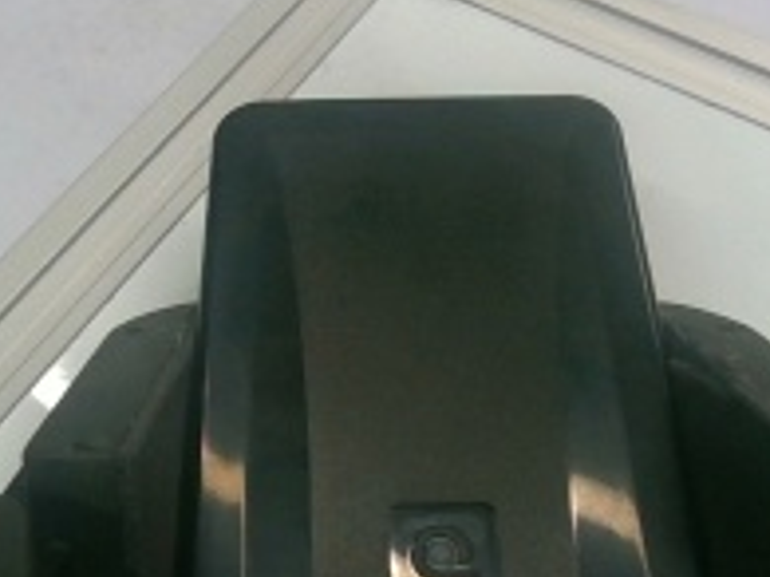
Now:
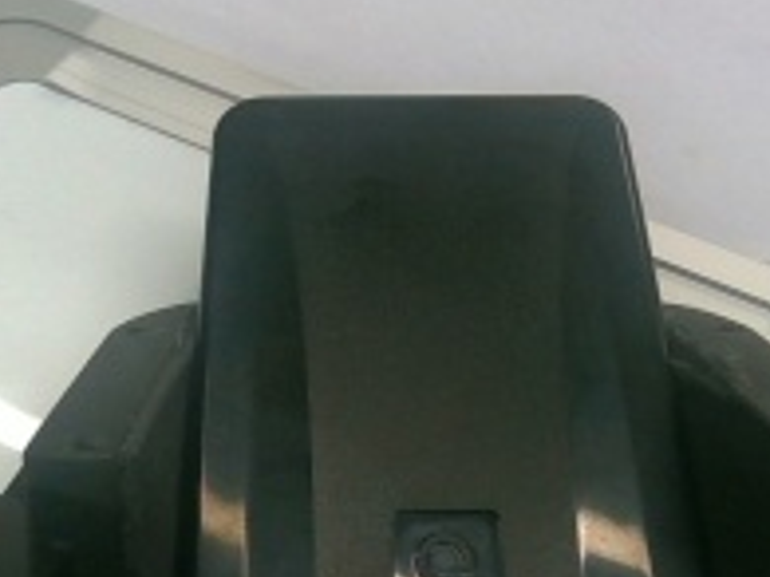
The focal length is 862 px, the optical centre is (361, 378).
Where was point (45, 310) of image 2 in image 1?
hidden
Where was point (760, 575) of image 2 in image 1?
on the gripper
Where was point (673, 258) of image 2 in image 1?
out of view
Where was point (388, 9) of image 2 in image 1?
out of view
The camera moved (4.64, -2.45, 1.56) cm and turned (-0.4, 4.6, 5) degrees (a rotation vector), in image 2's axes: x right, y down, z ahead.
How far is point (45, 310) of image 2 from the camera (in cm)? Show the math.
Match in image 1: hidden, so can't triangulate
Estimated depth ≈ 12.4 cm
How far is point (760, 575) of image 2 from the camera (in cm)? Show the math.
Match in image 1: it moves with the camera, so can't triangulate
Estimated depth ≈ 7.4 cm
